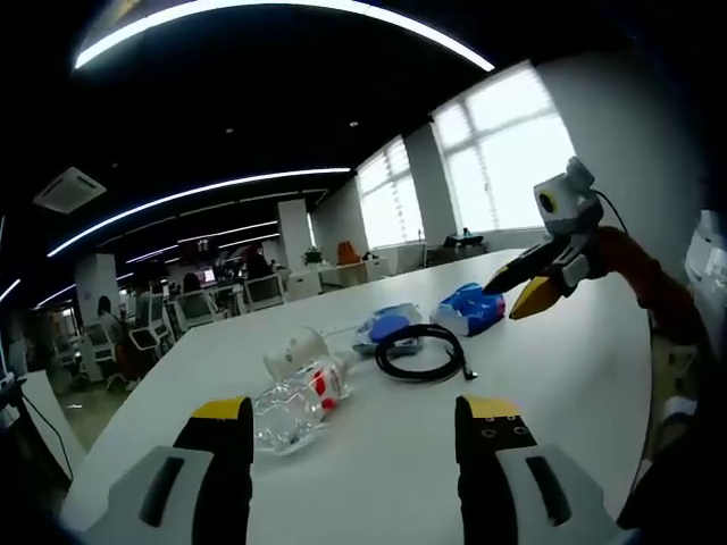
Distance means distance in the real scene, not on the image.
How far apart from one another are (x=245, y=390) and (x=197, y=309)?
8.780ft

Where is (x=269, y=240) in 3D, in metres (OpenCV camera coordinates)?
(-2.083, -1.035, 5.229)

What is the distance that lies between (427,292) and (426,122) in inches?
114.31

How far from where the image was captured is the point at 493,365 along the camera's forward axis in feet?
0.890

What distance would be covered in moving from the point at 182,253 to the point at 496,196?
438.2 cm

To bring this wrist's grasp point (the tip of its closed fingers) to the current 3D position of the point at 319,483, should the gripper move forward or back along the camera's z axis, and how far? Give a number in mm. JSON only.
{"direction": "forward", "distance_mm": 24}

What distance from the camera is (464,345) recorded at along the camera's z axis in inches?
13.81

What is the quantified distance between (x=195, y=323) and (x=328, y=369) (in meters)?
2.745

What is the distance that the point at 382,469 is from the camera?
157mm

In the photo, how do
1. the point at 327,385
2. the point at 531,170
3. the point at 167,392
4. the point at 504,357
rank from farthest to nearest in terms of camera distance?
the point at 531,170 > the point at 167,392 > the point at 504,357 > the point at 327,385

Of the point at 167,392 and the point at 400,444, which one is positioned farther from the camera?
the point at 167,392

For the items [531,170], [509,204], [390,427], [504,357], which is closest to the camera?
[390,427]

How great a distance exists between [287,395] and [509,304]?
0.486m

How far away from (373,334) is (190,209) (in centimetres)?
544.2

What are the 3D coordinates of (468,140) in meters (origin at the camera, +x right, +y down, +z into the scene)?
(1.231, -1.645, 2.173)

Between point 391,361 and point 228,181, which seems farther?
point 228,181

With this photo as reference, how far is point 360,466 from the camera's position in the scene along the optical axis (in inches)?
6.51

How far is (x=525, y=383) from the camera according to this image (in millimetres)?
211

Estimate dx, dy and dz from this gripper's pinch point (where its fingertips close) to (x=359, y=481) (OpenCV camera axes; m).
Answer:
(0.002, 0.108, 0.022)

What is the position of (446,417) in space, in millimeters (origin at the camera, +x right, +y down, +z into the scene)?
(87, 133, 205)

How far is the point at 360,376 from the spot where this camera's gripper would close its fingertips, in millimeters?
221

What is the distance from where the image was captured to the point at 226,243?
4804 mm

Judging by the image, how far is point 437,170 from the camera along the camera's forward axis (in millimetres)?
2674

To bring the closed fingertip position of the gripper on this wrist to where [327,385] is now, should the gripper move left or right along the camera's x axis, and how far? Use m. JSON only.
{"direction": "left", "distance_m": 0.033}

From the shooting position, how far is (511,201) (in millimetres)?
1944

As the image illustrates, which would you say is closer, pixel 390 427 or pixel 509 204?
pixel 390 427

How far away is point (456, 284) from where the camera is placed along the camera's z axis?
79.5 cm
